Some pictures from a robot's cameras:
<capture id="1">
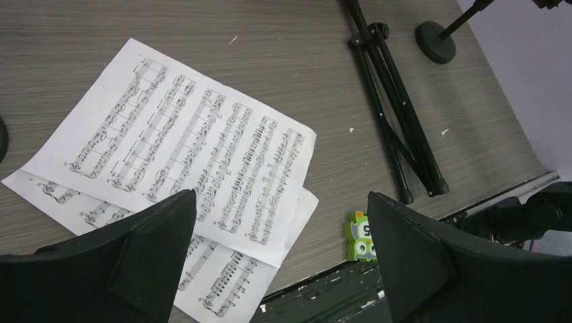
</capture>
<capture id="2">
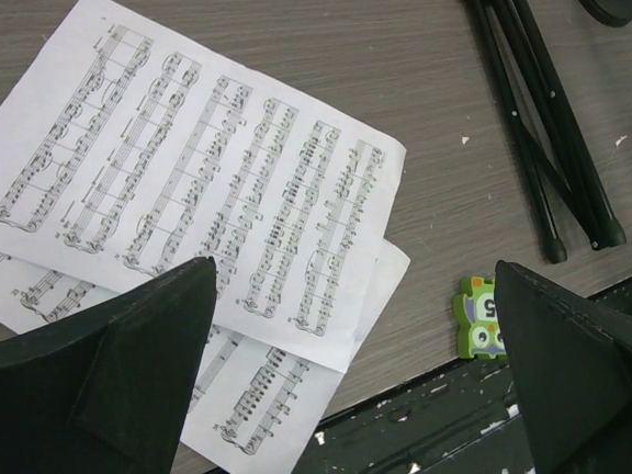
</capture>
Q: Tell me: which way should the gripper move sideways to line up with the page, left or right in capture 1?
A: left
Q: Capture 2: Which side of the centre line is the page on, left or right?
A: left
